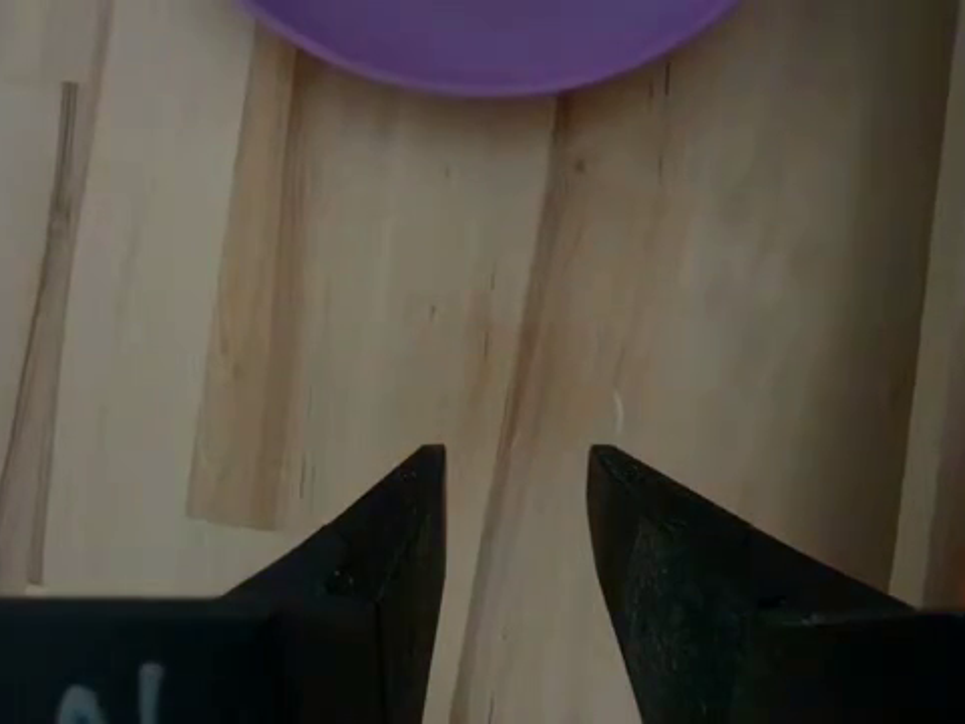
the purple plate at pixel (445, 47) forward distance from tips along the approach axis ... 11 cm
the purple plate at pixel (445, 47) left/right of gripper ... left
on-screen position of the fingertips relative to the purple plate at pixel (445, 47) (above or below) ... below
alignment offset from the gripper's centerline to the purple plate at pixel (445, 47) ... left 2 cm and up 8 cm
